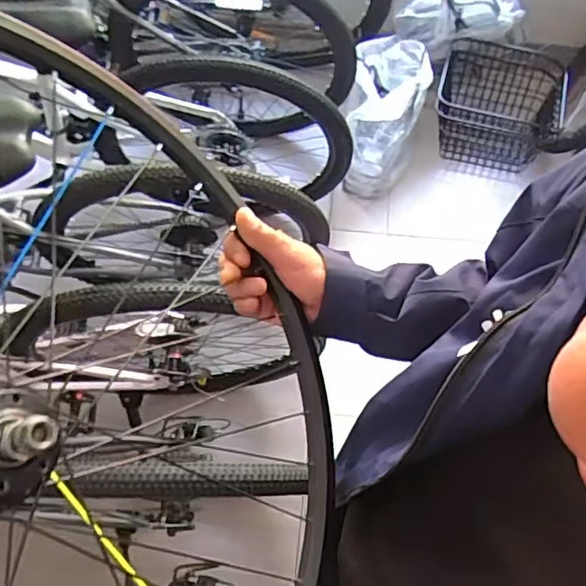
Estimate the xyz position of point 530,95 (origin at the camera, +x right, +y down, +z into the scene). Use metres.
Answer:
(0.723, -0.603, 1.695)

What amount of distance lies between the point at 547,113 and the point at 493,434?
5.595 feet

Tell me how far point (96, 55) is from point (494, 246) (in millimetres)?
1493

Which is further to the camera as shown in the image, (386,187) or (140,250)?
(386,187)

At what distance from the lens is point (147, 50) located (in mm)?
1539

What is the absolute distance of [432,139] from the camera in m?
1.801

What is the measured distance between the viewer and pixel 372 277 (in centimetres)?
54.3

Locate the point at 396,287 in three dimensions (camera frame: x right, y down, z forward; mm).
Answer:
(99, -6, 544)

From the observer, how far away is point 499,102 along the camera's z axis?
1.718 m

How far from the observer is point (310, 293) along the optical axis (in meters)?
0.537

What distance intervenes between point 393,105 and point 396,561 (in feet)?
4.435

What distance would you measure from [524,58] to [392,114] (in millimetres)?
474

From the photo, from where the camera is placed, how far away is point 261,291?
0.525 meters

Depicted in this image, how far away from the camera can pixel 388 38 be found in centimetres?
151.9

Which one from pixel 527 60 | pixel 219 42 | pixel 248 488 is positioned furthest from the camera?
pixel 527 60

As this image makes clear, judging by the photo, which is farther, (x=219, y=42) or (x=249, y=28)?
(x=249, y=28)

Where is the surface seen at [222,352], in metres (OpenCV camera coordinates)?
(-0.154, 0.131, 1.284)

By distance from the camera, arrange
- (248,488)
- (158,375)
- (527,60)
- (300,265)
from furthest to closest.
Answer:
1. (527,60)
2. (158,375)
3. (248,488)
4. (300,265)

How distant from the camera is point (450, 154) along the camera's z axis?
1.780 meters

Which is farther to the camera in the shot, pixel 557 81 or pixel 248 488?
pixel 557 81

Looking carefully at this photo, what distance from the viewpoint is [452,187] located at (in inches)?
69.11

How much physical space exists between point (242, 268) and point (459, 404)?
0.273 meters

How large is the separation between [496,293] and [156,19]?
4.909ft
